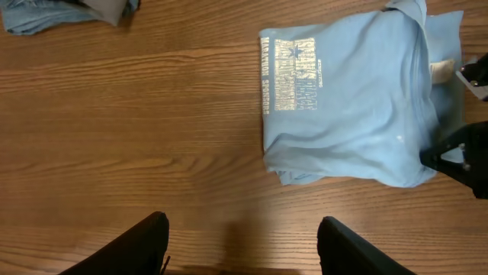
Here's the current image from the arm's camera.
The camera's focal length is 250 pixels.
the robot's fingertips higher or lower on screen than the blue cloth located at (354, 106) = lower
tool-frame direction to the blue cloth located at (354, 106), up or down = down
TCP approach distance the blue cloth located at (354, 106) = 22.5 centimetres
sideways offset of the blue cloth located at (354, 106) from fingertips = 13.8 centimetres to the right
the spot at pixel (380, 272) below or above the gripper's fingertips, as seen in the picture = below
